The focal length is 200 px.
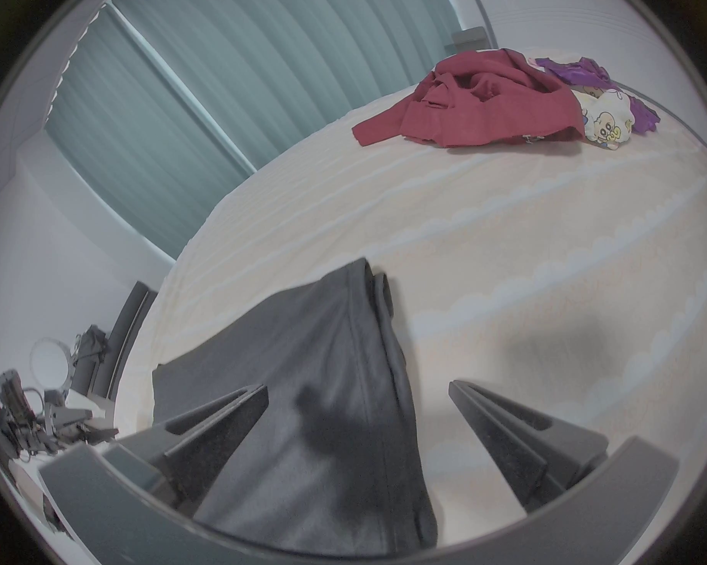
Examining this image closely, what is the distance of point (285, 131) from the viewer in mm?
1145

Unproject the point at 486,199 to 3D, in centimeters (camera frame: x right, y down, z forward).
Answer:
(11.3, -7.1, 14.3)

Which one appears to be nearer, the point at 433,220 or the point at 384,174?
the point at 433,220

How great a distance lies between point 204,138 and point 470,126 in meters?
1.744

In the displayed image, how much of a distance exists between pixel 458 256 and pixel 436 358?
0.237 ft

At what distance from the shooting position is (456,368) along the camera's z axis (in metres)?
0.094

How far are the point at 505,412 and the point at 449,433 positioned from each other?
3.7 cm

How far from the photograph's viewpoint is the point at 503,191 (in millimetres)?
138

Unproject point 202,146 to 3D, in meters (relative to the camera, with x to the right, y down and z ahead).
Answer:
(-1.127, -1.023, 1.083)

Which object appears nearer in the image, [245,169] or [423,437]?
[423,437]

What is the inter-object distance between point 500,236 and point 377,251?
9.7cm

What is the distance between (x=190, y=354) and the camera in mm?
223

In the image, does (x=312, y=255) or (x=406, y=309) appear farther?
(x=312, y=255)

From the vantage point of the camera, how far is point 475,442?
0.069 m

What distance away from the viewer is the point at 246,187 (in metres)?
0.857

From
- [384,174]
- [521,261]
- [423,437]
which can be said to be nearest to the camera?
[423,437]

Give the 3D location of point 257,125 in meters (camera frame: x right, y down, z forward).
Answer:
(-0.657, -1.086, 1.070)

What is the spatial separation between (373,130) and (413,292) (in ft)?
1.142

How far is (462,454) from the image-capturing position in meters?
0.068

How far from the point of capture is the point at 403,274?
5.62 inches

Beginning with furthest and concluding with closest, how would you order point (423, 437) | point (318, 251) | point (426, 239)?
point (318, 251) → point (426, 239) → point (423, 437)

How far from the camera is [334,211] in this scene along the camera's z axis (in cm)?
24.5

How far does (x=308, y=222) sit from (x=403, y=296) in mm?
183
